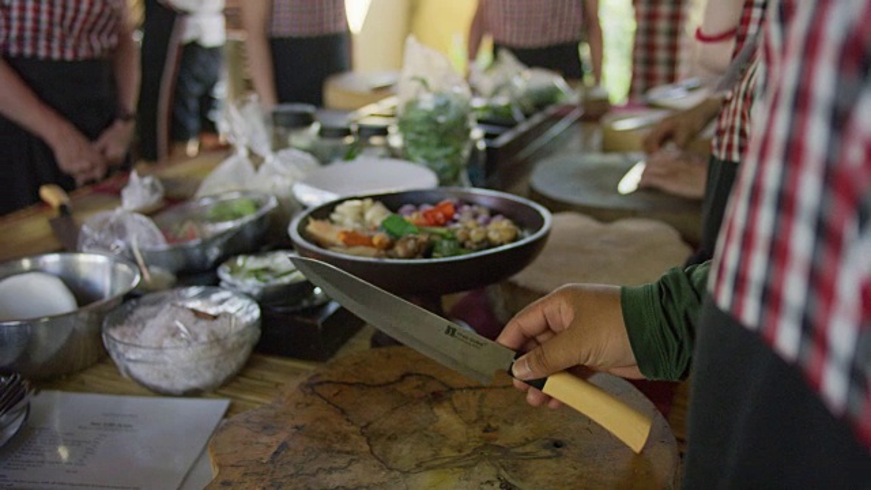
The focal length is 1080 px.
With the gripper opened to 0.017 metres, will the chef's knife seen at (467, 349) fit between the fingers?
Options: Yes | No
No

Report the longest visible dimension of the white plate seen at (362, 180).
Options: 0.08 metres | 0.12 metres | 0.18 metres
0.18 metres

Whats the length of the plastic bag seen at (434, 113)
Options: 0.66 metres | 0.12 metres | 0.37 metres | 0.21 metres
0.21 metres

